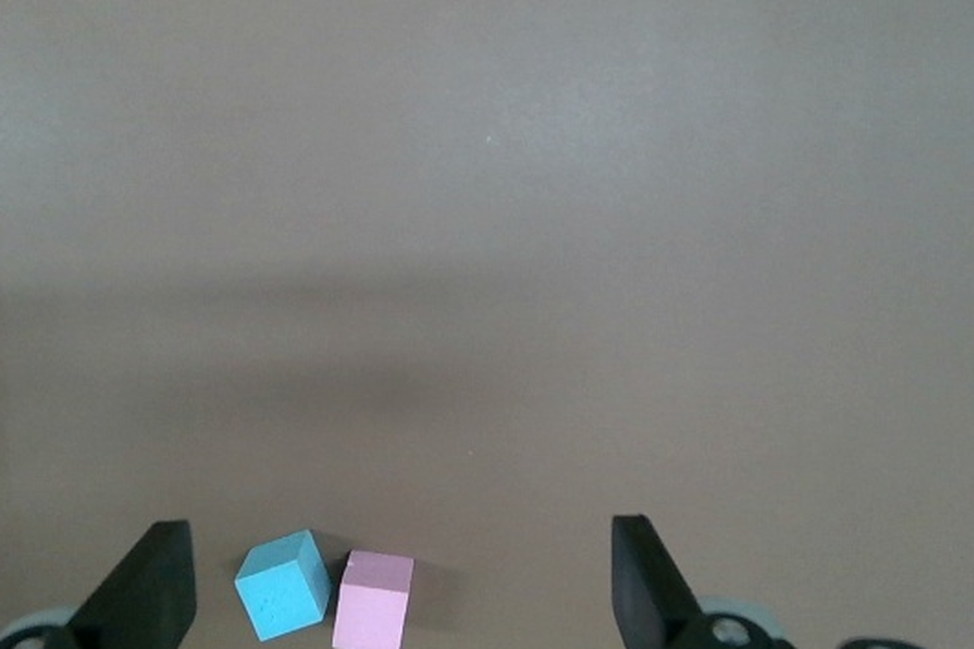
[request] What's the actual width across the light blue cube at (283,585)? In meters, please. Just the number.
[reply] 0.080
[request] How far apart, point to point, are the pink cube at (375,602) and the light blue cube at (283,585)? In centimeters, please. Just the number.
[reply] 8.0
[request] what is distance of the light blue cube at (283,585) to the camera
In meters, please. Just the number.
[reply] 0.605
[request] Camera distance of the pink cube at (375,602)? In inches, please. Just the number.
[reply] 23.9
